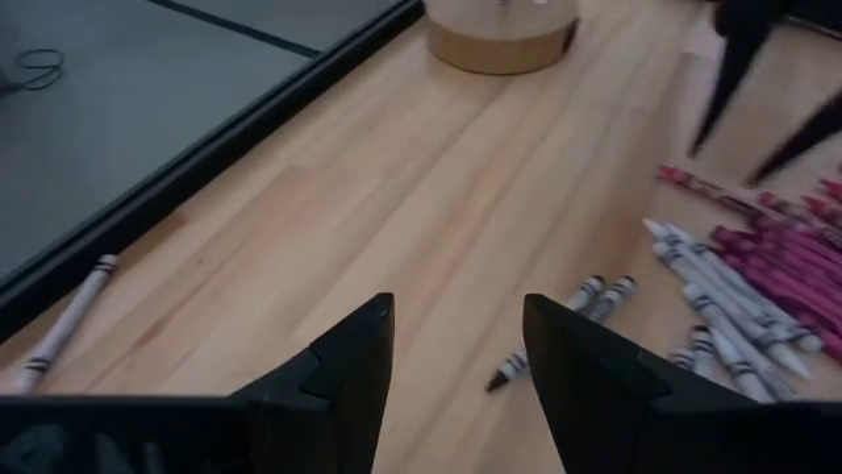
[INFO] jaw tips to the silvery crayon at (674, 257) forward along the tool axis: 13 centimeters
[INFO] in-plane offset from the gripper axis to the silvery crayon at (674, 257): right: 13 centimeters and down: 4 centimeters
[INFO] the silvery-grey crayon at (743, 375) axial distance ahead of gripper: 7 centimeters
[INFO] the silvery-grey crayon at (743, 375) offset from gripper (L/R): right: 14 centimeters
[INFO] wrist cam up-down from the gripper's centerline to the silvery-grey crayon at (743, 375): down: 7 centimeters
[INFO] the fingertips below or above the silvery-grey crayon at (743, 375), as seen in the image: above
